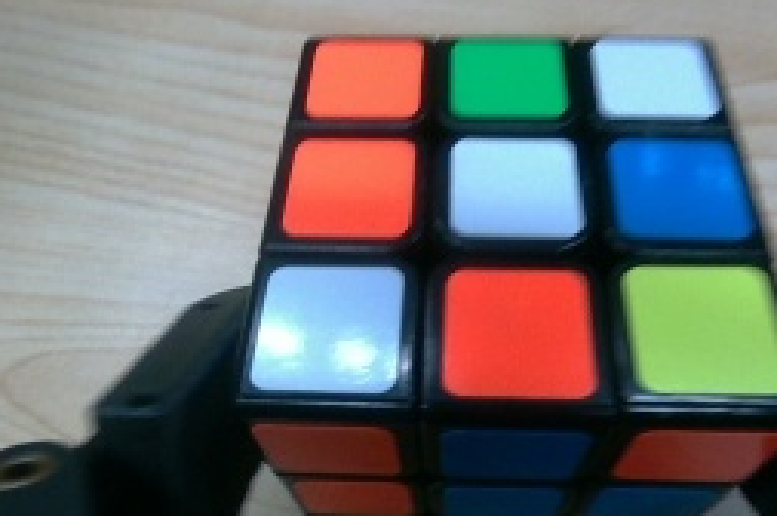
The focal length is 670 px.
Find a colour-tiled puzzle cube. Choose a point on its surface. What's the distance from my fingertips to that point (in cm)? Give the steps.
Where the fingertips would meet: at (472, 339), depth ≈ 11.2 cm
Colour-tiled puzzle cube: at (523, 385), depth ≈ 5.9 cm
Ahead = object depth − fingertip depth = 5.9 − 11.2 = -5.3 cm
Right of the fingertips ≈ 0.0 cm
Down from the fingertips ≈ 0.1 cm
Distance = √(ahead² + right² + down²) = √((-5.3)² + 0.0² + 0.1²) = 5.3 cm
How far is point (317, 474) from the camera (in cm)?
7.1
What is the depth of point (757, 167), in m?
0.151
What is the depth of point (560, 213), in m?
0.067
